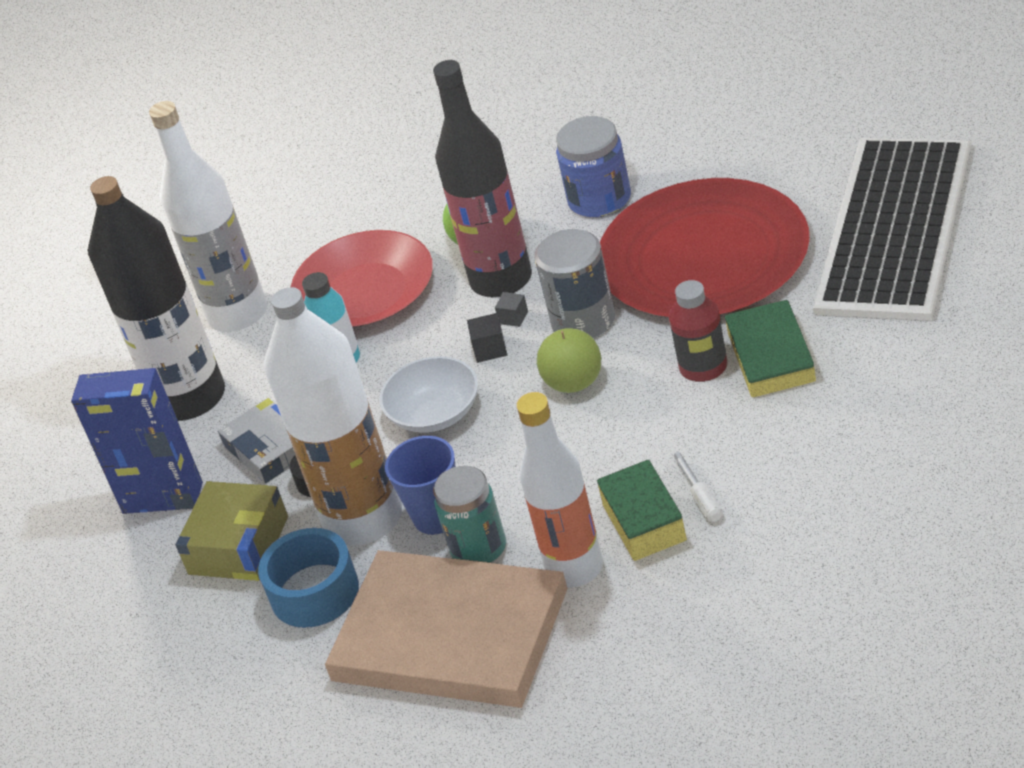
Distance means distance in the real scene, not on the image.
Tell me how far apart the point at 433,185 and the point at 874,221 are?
566 mm

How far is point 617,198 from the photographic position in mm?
2615

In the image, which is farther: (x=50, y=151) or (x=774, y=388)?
(x=50, y=151)

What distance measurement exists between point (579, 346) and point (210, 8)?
104.2 centimetres

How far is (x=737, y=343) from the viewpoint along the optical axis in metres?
2.384

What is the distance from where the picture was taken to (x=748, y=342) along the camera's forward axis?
2.382m

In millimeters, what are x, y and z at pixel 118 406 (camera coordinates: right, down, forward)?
(-411, 23, 2299)

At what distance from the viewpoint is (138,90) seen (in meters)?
3.026

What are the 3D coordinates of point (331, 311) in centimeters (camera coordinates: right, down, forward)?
(-20.2, -8.1, 246.5)

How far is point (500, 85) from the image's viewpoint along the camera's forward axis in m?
2.869

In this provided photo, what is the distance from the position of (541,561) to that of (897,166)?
683 millimetres

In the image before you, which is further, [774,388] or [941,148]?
[941,148]

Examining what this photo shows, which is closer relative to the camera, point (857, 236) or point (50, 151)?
point (857, 236)

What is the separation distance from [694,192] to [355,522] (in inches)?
24.40

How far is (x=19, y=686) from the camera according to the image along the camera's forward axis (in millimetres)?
2260

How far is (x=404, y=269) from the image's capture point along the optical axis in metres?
2.621

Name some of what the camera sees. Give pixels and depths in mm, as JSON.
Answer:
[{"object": "block", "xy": [511, 309], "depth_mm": 2499}]

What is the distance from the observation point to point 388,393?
244.0 centimetres
